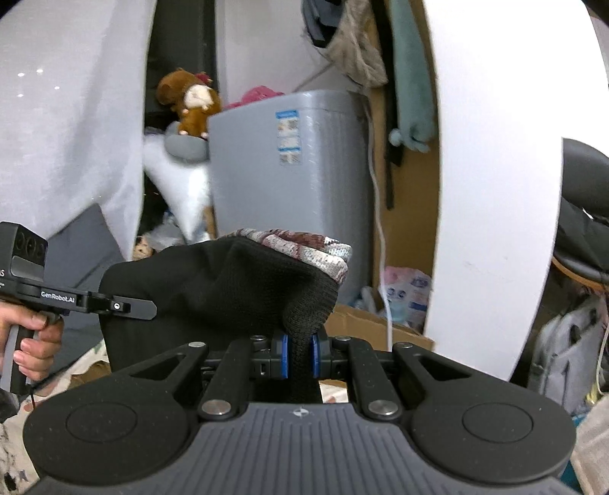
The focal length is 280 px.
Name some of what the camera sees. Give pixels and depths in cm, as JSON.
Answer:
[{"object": "white pillar", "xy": [495, 190], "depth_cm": 39.0}]

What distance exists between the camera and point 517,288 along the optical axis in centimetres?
41.3

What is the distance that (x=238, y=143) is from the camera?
79.5 cm

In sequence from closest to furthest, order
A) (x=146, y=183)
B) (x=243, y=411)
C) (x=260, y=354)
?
(x=243, y=411) < (x=260, y=354) < (x=146, y=183)

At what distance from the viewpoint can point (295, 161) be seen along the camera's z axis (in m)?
0.705

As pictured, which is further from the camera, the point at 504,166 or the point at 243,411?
the point at 504,166

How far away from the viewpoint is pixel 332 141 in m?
0.726

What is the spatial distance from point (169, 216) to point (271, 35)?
3.271 ft

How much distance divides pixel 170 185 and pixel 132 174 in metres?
0.200

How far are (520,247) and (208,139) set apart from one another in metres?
0.950

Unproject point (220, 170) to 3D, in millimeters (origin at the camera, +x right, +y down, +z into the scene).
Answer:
(-277, -292, 887)

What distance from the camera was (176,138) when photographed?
88.7 cm

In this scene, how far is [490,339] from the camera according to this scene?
47.2cm

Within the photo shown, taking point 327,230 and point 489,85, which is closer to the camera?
point 489,85

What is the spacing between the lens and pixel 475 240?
440mm

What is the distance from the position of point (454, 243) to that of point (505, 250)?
10.1 centimetres

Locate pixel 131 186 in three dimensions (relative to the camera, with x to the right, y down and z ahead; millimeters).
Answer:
(-680, -285, 947)

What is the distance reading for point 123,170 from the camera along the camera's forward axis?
2.988 feet
